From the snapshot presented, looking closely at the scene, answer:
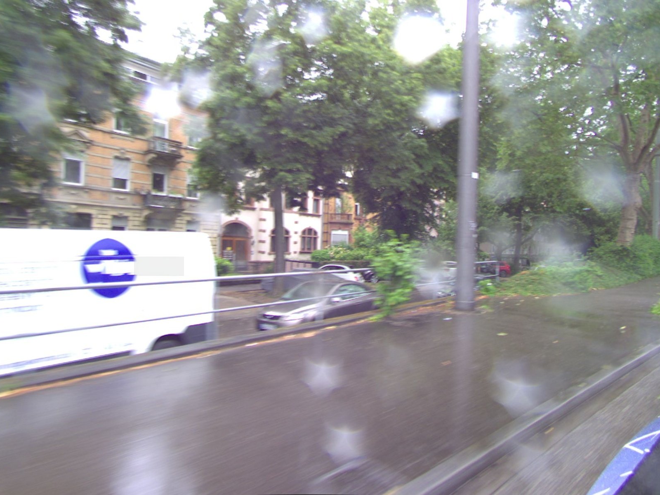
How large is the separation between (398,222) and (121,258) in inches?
787

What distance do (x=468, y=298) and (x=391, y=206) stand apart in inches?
674

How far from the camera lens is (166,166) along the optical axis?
89.3ft

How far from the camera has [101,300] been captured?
593 cm

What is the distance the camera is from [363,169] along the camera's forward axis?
872 inches

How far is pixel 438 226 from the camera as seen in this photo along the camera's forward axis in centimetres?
2331

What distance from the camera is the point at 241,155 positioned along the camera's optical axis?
19.5 m

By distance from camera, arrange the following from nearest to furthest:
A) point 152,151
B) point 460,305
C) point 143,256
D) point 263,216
point 143,256 < point 460,305 < point 152,151 < point 263,216

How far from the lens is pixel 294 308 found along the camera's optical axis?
31.6 feet

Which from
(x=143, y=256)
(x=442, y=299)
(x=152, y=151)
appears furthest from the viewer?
(x=152, y=151)

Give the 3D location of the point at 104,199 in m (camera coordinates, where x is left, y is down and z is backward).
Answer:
(13.67, -2.83, -24.13)

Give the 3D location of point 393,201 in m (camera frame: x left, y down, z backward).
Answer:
(-3.86, -2.69, -25.17)

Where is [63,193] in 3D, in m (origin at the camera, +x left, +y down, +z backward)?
(15.05, -2.93, -22.31)

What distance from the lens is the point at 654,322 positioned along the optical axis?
7.90 m

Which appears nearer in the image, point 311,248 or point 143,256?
point 143,256

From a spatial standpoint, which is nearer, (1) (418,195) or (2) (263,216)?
(1) (418,195)

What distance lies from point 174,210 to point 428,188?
653 inches

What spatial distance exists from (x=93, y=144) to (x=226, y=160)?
1179 cm

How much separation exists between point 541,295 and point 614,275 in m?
6.51

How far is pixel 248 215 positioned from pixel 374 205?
1261cm

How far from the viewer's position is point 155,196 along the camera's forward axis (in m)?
25.6

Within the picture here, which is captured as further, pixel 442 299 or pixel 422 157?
pixel 422 157

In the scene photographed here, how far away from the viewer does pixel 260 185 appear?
2153 centimetres
